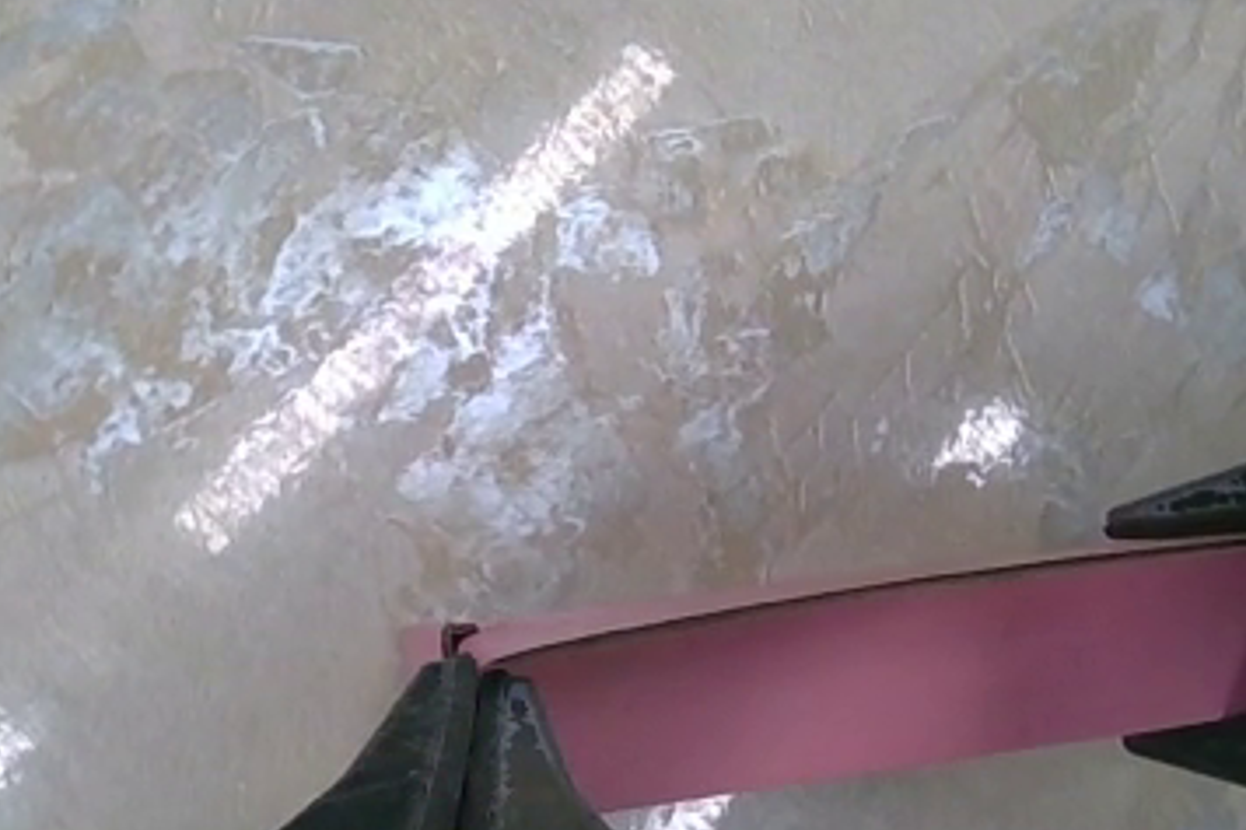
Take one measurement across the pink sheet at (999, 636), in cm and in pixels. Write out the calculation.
Actual span ≈ 2.2 cm
Edges: (991, 572), (1013, 746)
Apparent span = √((1013 - 991)² + (746 - 572)²) = 175 px
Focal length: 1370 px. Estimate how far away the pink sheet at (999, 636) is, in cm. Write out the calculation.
Depth = focal length × actual span / apparent span = 1370 × 2.2 / 175 = 17.2 cm
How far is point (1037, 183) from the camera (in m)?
0.271
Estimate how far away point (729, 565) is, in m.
0.252
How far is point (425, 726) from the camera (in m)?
0.122
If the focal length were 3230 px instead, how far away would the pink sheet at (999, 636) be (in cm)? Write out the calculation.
Depth = focal length × actual span / apparent span = 3230 × 2.2 / 175 = 40.6 cm
